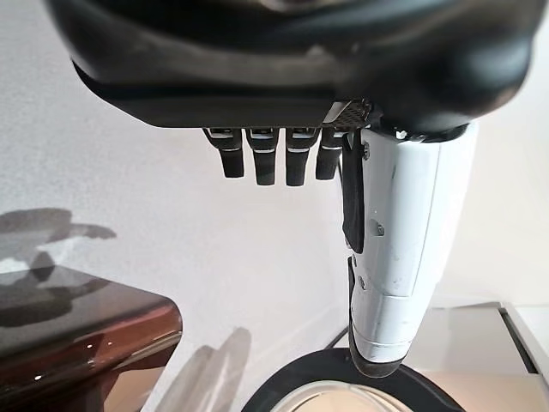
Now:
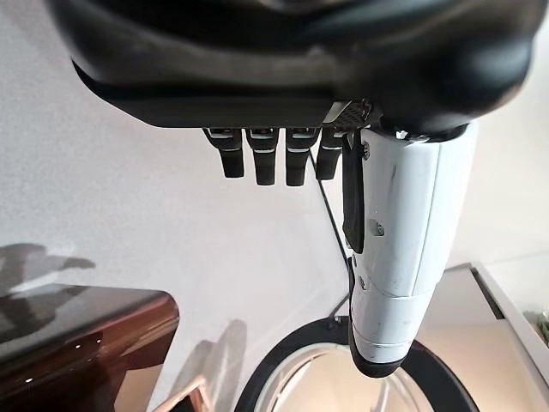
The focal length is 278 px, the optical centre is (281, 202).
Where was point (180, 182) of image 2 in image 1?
[204, 176]
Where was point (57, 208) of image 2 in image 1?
[75, 187]
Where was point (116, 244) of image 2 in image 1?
[130, 232]
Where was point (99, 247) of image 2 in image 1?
[112, 233]
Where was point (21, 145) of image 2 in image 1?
[50, 118]
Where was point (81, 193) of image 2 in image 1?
[102, 175]
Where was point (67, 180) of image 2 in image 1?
[90, 160]
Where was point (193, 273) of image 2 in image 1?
[204, 273]
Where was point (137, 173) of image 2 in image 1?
[162, 162]
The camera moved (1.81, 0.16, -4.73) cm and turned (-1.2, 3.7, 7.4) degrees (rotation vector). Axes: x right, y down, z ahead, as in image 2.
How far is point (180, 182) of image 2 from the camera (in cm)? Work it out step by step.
Same point in image 1: (204, 176)
Lens distortion: small
With the camera's turn undone = (204, 176) rotated by (1.2, -3.7, -7.4) degrees = (181, 181)
Shift in x = 181 − 180 = 1 px, too small to triangulate
Estimated depth ≈ 80.9 cm
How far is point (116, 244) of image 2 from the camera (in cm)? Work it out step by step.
Same point in image 1: (130, 232)
Lens distortion: small
With the camera's turn undone = (130, 232) rotated by (1.2, -3.7, -7.4) degrees = (111, 248)
Shift in x = 111 − 116 = -5 px, too small to triangulate
Estimated depth ≈ 62.5 cm
